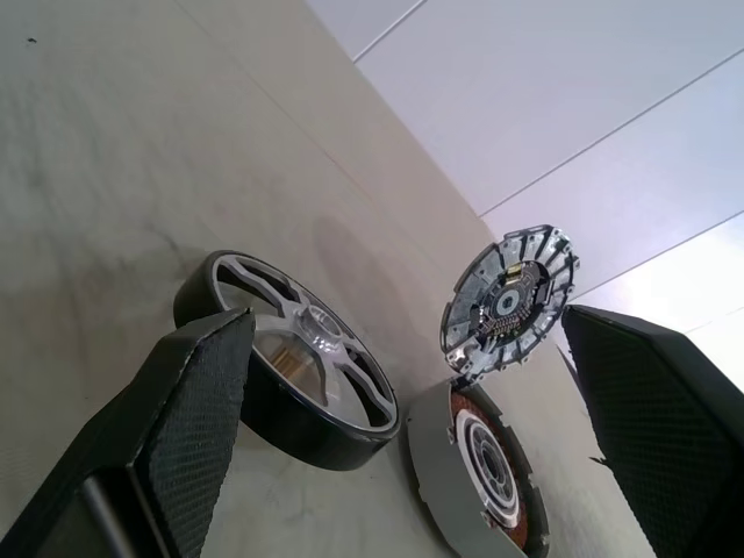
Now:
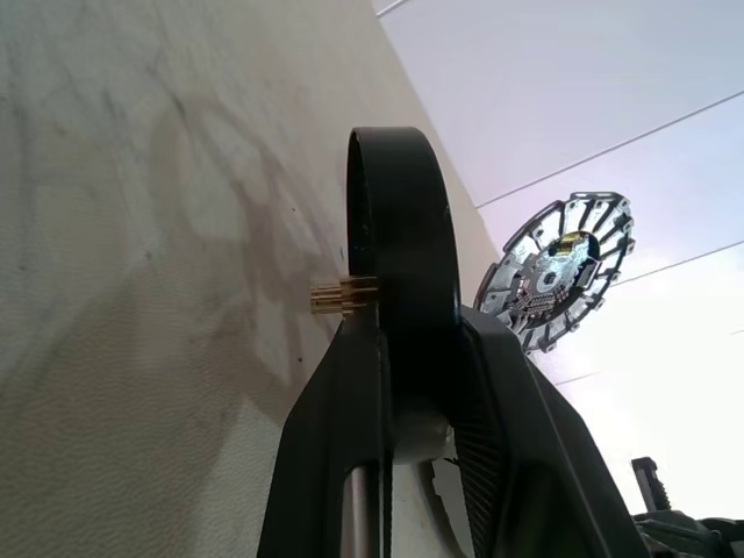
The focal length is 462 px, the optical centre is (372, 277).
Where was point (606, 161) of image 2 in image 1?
[598, 149]
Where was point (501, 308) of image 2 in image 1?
[466, 336]
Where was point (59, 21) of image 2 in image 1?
[82, 215]
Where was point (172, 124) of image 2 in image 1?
[170, 259]
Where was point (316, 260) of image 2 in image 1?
hidden
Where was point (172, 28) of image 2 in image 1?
[160, 179]
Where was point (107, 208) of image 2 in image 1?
[132, 341]
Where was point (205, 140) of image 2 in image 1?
[197, 261]
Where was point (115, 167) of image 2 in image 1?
[134, 309]
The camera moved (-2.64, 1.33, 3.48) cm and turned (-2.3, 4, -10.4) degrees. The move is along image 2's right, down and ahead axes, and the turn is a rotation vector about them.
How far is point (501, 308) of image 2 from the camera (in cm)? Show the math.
In image 1: (466, 336)
Lens distortion: small
Corrected for the turn = (466, 336) rotated by (2.3, -4, 10.4) degrees = (422, 330)
Shift in x = 422 − 501 = -79 px
Pixels from centre = 422 − 372 = 50 px
Depth = (focal length × move right − pixels from centre × move ahead) / shift = (462 × (-2.64) − 50 × 3.48) / (-79) = (-1219.68 − 174) / (-79) = -1393.68 / (-79) = 17.6 cm
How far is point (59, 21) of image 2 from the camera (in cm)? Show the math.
In image 1: (82, 215)
Lens distortion: small
Corrected for the turn = (82, 215) rotated by (2.3, -4, 10.4) degrees = (51, 135)
Shift in y = 135 − 21 = 114 px
Pixels from centre = 135 − 277 = -142 px
Depth = (focal length × move down − pixels from centre × move ahead) / shift = (462 × 1.33 − (-142) × 3.48) / 114 = (614.46 − (-494.16)) / 114 = 1108.62 / 114 = 9.7 cm
